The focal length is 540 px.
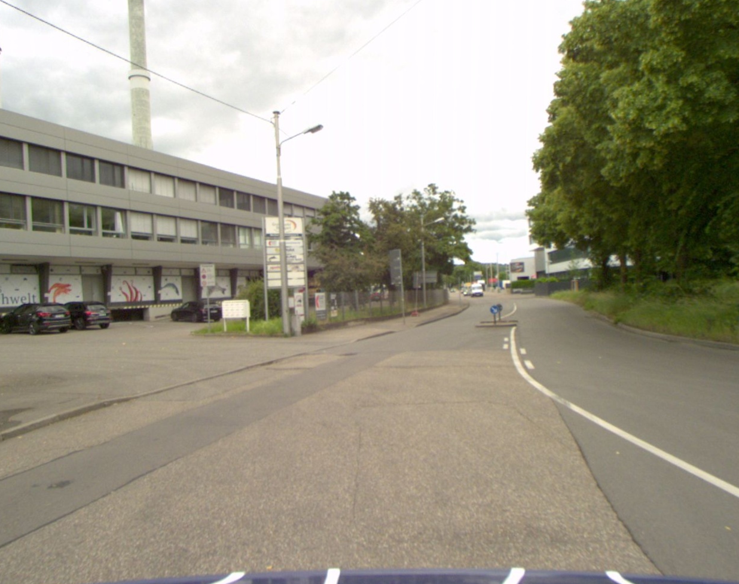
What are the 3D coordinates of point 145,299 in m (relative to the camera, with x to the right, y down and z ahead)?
(-17.69, 0.56, 41.55)

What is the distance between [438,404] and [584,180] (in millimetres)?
19987

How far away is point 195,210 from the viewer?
42947mm

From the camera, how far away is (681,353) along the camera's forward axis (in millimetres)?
14282

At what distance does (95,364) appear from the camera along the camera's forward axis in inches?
614

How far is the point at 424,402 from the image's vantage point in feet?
27.3

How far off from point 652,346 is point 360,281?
19621 millimetres

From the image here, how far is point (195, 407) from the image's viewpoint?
8736 mm

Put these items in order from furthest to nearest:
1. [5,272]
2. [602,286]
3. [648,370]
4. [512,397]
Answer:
[602,286] > [5,272] > [648,370] > [512,397]

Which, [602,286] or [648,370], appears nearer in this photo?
[648,370]

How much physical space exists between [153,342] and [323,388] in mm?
14570

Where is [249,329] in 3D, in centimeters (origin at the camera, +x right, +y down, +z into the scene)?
(-540, 165, 2356)

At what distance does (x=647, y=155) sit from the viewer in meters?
15.8

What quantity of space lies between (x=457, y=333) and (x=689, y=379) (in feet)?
48.1

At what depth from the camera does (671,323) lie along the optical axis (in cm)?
1843

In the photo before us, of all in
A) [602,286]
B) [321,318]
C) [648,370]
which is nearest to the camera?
[648,370]

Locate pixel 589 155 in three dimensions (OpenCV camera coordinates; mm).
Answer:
(8494, -5323, 22019)

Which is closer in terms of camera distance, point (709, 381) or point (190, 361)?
point (709, 381)

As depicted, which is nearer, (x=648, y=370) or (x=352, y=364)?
(x=648, y=370)

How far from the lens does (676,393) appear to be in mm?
8572

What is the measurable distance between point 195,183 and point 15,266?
50.6 ft

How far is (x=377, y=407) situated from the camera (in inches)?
318

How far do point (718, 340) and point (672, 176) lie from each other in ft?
19.0
